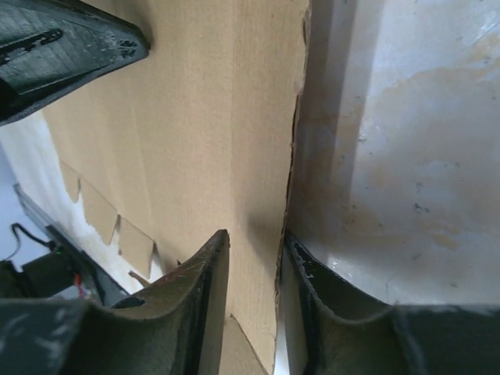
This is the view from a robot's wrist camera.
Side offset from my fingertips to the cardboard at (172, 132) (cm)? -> Left by 4.5 centimeters.
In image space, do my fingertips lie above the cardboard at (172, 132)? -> No.
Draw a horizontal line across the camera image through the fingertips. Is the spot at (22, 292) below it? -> Yes.
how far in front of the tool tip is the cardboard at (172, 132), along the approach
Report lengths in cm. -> 6.0 centimeters.
